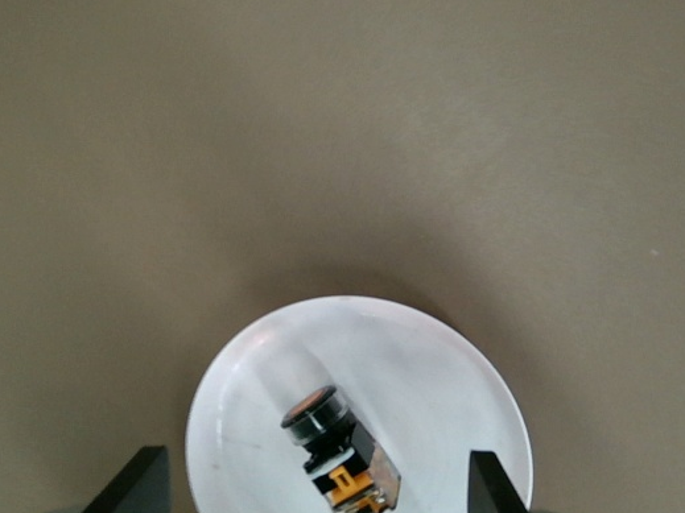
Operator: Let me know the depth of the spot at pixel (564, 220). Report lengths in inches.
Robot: 9.9
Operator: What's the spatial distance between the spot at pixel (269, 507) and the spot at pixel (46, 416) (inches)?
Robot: 5.9
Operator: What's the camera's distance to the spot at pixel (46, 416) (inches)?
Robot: 12.3
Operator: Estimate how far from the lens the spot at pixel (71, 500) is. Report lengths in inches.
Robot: 12.4
